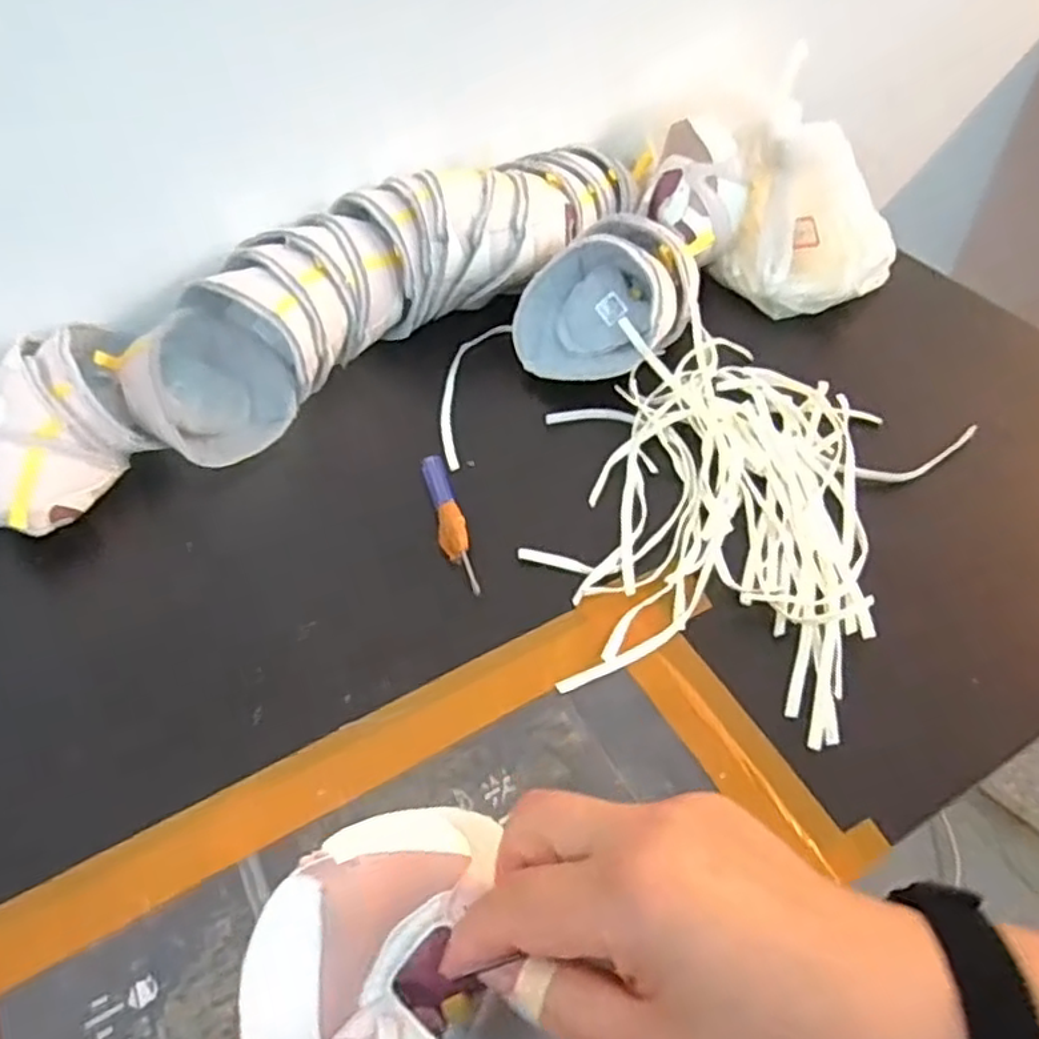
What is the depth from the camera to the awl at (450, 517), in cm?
54.8
